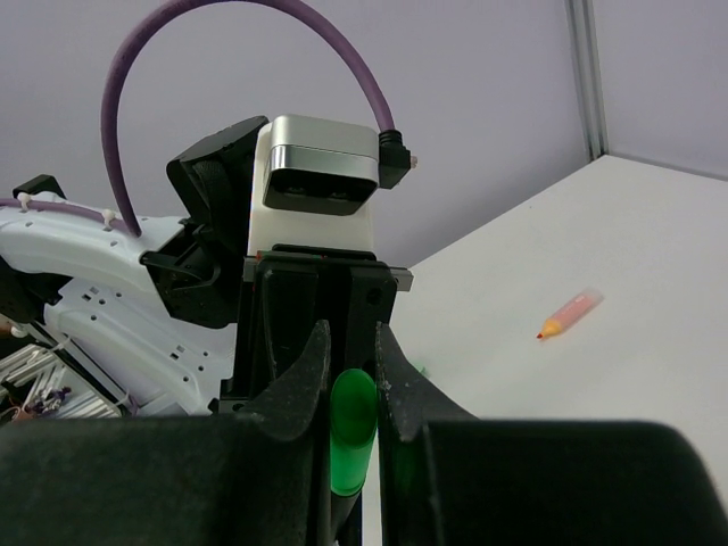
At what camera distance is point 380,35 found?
2.221 feet

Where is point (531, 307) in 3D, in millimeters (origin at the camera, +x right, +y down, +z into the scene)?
(231, 45, 604)

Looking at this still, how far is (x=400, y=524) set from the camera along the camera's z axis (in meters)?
0.062

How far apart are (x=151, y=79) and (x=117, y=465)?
2.264ft

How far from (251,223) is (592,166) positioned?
0.815m

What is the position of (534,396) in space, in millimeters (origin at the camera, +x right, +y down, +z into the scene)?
(193, 137, 497)

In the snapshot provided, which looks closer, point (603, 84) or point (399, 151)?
point (399, 151)

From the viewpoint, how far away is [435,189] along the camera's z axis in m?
0.818

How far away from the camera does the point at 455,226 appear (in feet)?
2.839

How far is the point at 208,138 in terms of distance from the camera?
0.839 ft

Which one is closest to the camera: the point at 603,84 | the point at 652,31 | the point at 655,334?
the point at 655,334

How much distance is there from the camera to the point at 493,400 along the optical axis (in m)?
0.514

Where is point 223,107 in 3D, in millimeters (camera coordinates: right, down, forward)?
(-202, -244, 645)

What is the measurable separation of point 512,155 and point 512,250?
228 millimetres

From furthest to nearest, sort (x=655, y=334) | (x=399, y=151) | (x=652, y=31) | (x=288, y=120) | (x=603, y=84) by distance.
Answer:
1. (x=603, y=84)
2. (x=652, y=31)
3. (x=655, y=334)
4. (x=399, y=151)
5. (x=288, y=120)

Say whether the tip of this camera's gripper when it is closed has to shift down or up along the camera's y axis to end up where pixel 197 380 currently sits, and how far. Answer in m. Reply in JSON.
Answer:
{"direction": "down", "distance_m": 0.088}

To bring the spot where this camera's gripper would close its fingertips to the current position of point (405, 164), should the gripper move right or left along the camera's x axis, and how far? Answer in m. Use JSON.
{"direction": "right", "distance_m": 0.019}

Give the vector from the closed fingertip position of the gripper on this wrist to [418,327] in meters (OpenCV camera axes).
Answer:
(0.085, 0.057, 0.516)

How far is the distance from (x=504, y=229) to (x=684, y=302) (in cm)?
31.2

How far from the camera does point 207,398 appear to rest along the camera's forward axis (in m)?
0.453

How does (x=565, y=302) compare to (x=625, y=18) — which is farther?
(x=625, y=18)

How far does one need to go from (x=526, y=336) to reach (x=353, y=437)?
1.662 feet

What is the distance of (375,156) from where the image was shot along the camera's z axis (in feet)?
0.549

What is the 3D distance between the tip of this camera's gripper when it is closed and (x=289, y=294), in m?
0.043

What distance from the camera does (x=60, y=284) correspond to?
42.9cm

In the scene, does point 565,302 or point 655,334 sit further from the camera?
point 565,302

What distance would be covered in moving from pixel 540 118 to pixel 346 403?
857 millimetres
